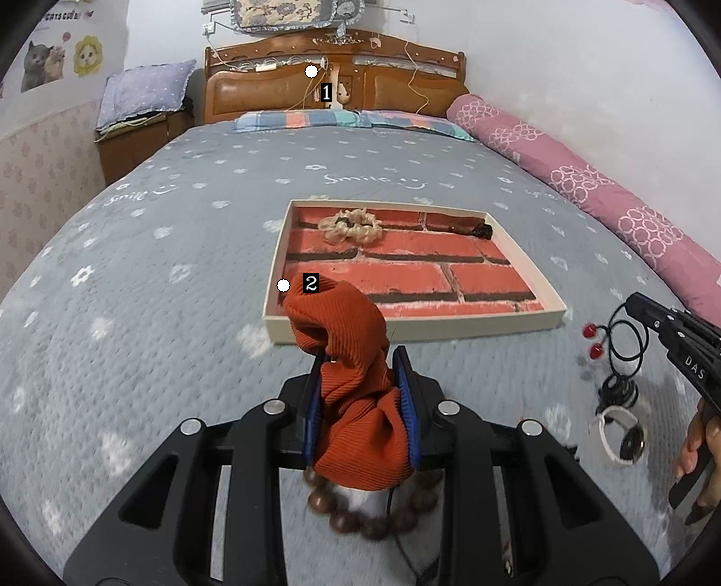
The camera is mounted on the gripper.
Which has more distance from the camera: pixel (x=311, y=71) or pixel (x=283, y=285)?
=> pixel (x=311, y=71)
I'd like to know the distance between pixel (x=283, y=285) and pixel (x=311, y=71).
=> 66.5 inches
